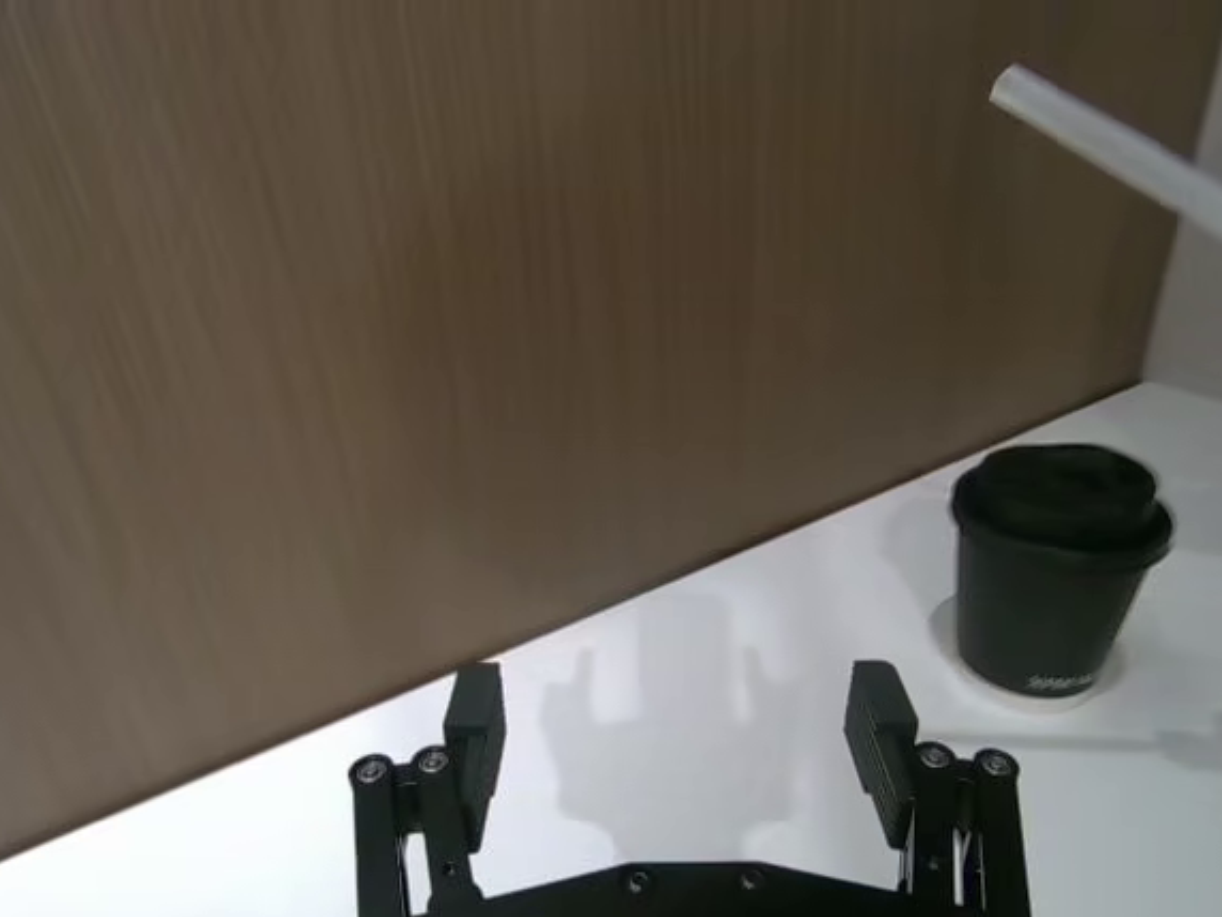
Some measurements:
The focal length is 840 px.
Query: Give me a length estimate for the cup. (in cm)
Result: 11.3
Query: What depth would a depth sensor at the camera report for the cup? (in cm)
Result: 33.4
